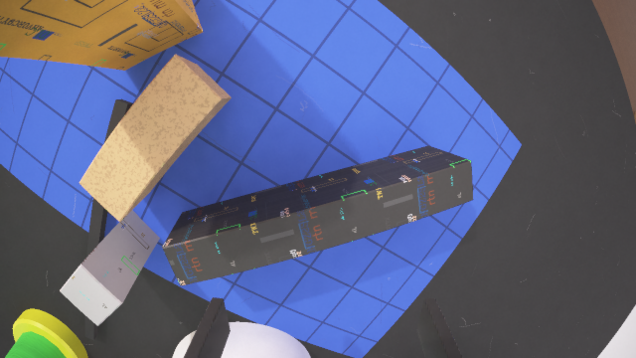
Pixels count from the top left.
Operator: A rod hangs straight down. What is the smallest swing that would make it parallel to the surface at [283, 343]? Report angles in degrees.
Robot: 5°
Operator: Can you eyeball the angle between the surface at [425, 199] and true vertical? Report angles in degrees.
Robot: 90°
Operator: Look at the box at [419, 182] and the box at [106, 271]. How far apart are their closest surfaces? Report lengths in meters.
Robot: 0.025 meters
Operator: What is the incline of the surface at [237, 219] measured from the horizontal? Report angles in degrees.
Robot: 90°
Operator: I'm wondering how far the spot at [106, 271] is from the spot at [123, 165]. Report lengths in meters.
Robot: 0.058 meters
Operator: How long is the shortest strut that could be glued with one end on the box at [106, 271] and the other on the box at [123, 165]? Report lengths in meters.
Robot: 0.021 meters
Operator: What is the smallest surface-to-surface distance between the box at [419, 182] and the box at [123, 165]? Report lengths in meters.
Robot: 0.027 meters
